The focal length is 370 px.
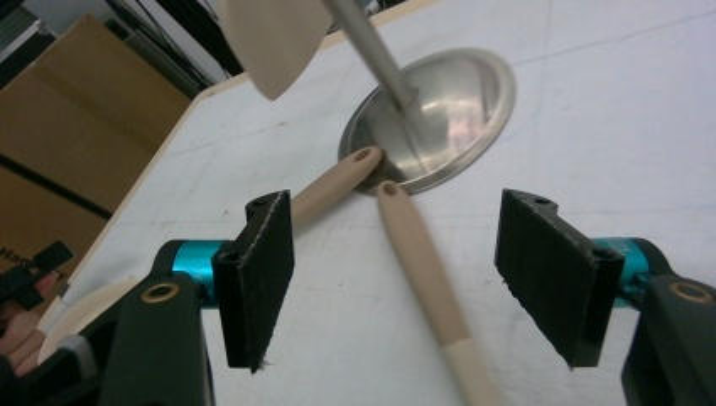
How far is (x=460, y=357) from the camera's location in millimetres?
168

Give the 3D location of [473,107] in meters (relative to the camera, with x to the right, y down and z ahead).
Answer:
(0.077, -0.064, 0.246)

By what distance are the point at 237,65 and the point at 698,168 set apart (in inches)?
60.06

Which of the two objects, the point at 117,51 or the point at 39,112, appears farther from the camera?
the point at 117,51

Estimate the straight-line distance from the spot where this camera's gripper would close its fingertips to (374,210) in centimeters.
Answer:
14.7

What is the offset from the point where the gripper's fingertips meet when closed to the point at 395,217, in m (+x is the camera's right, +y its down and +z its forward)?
(0.014, 0.003, 0.109)

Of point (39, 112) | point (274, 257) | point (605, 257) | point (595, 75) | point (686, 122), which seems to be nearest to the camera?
point (605, 257)

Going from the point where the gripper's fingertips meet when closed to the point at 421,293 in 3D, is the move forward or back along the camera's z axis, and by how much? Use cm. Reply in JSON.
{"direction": "forward", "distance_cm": 7.9}

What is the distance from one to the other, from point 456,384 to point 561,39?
0.231 m

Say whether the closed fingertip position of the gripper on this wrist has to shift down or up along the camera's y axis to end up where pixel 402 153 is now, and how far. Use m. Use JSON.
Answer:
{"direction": "up", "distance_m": 0.041}

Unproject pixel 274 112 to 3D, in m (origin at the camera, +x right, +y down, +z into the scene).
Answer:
(-0.103, -0.110, 0.452)

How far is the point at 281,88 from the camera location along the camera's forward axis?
10.04 inches

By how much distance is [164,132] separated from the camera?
190.6cm

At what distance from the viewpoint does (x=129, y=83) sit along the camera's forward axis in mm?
1794

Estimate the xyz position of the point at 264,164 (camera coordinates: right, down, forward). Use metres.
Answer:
(-0.100, -0.039, 0.390)

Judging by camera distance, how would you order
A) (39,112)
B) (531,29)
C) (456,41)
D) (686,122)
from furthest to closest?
(39,112) > (456,41) > (531,29) > (686,122)

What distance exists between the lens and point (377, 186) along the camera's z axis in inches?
10.38

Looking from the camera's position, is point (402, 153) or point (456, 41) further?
point (456, 41)

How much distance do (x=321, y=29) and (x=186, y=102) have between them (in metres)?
2.039

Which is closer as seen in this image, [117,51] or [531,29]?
[531,29]

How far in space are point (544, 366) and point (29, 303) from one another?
480mm

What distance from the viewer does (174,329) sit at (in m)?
0.056

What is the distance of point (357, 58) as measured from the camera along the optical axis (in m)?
0.406

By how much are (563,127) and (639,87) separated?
0.042 m

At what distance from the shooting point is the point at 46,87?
61.87 inches

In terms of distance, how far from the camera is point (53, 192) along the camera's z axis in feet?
5.227

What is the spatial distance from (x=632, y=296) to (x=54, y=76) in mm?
2128
